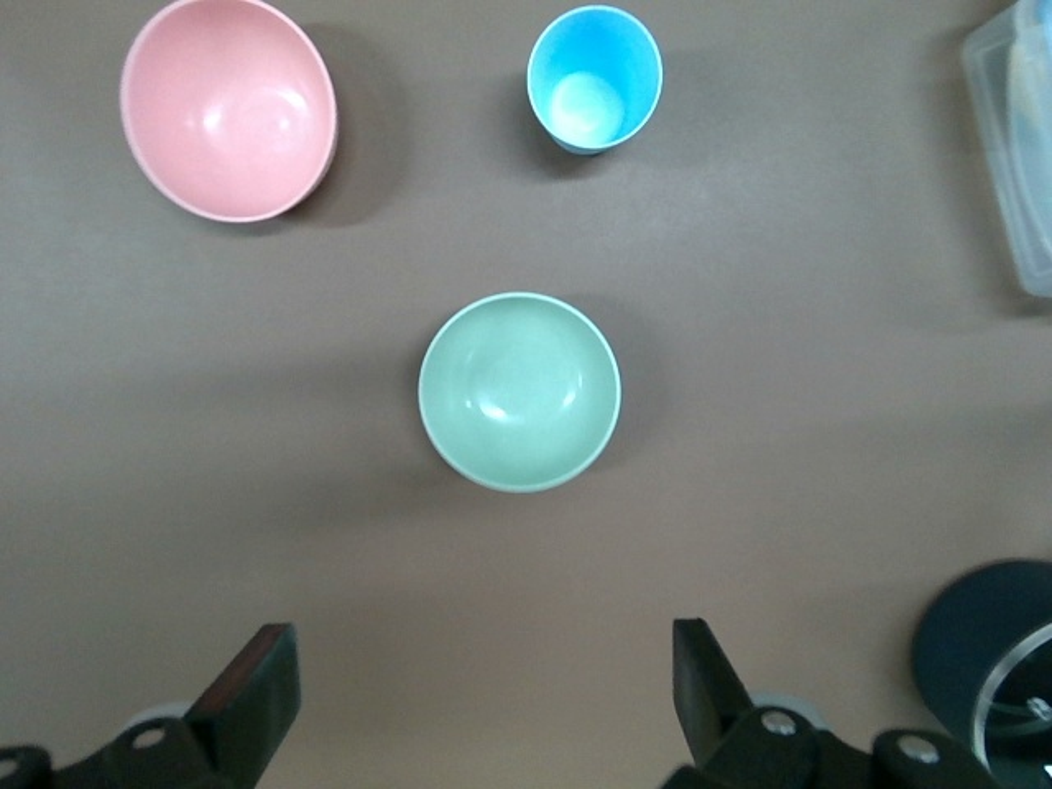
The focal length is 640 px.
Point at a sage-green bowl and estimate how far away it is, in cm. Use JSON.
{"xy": [521, 393], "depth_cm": 46.9}
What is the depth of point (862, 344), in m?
0.461
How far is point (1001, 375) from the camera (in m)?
0.462
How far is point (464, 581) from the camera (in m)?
0.507
